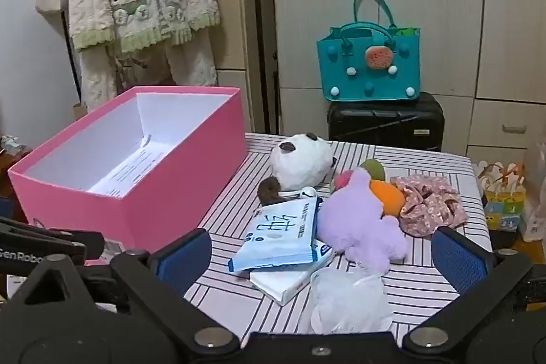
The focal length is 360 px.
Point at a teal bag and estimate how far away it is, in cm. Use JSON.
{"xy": [367, 61], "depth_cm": 99.8}
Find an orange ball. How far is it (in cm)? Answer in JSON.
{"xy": [392, 198], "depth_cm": 38.1}
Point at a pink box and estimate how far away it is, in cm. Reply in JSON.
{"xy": [125, 152], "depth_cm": 53.5}
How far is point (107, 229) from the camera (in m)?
0.286
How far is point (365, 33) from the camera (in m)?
1.050
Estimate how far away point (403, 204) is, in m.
0.386
